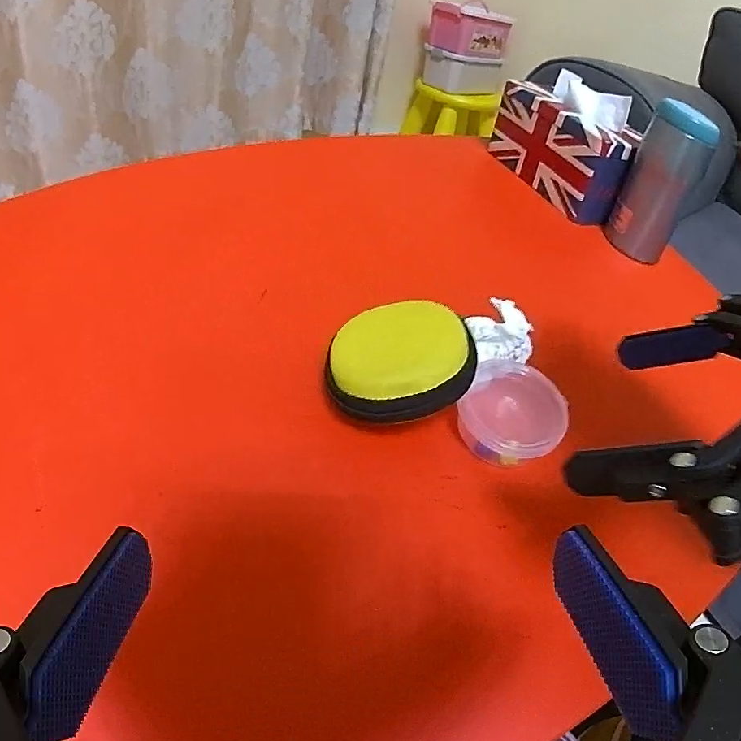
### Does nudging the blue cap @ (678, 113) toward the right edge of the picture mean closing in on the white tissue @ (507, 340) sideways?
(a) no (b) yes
(a) no

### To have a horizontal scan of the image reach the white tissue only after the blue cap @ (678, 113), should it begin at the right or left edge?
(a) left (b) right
(b) right

